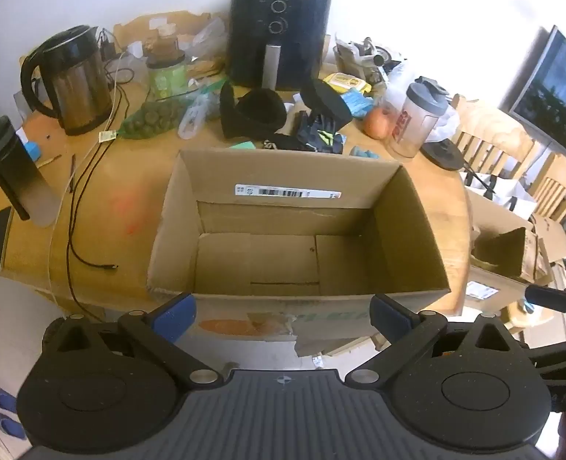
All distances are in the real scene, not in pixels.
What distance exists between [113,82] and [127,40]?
0.322 metres

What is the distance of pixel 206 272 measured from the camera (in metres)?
0.358

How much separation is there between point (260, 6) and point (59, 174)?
1.829 feet

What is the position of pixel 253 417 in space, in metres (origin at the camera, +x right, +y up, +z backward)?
(-0.006, -0.038, -0.045)

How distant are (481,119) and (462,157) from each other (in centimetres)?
16.9

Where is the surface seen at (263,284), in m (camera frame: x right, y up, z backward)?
(-0.026, -0.073, -0.362)

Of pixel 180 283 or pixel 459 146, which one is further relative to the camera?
pixel 459 146

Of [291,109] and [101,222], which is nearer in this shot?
[101,222]

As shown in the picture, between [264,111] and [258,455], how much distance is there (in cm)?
54.8

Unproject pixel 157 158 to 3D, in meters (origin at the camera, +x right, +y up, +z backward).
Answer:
(-0.239, 0.137, -0.469)

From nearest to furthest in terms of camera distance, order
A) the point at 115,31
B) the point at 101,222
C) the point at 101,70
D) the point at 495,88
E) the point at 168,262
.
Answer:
the point at 168,262 → the point at 101,222 → the point at 101,70 → the point at 115,31 → the point at 495,88

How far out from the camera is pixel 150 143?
48.7cm

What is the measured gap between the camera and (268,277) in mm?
368

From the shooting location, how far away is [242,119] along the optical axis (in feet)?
1.398

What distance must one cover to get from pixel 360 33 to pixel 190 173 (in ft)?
2.890

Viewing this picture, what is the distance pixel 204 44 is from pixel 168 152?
18.00 inches

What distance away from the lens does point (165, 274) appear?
226mm

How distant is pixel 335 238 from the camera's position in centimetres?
40.4

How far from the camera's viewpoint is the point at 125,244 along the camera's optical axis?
374mm

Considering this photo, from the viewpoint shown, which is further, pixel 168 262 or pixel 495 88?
pixel 495 88

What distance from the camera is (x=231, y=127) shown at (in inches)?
17.76

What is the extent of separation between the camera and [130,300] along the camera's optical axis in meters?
0.333

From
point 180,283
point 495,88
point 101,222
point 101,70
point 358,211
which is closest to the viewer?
point 180,283
